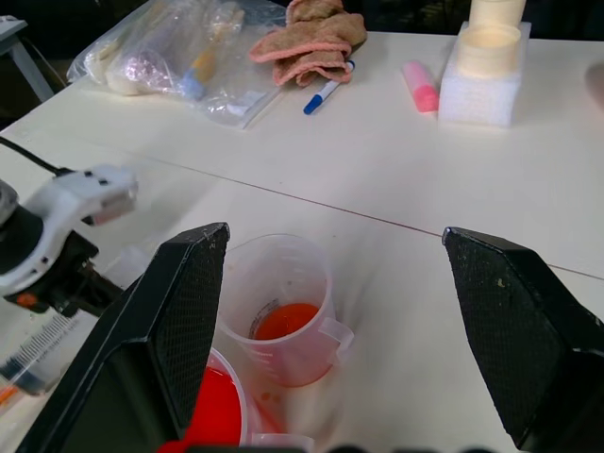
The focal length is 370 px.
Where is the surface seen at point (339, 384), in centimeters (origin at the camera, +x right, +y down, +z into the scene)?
(3.1, 11.5, 27.0)

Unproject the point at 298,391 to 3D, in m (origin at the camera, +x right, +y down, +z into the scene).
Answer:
(0.001, 0.121, 0.273)

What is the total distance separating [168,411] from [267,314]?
23.2cm

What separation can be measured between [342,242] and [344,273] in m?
0.036

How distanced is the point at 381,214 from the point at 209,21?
0.447 m

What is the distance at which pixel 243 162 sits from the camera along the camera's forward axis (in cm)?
47.4

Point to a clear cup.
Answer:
(284, 306)

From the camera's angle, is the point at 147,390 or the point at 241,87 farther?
the point at 241,87

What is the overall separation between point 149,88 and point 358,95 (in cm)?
31.8

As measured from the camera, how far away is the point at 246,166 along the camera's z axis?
1.536ft

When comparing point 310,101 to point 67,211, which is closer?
point 67,211

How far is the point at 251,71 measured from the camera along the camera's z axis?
562 mm

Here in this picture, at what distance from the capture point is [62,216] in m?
0.239

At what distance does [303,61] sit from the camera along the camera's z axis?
0.492m

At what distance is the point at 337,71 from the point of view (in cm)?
51.1

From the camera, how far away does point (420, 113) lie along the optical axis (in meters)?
0.474

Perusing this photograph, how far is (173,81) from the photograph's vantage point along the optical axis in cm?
54.9

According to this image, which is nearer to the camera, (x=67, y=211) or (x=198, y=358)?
(x=198, y=358)
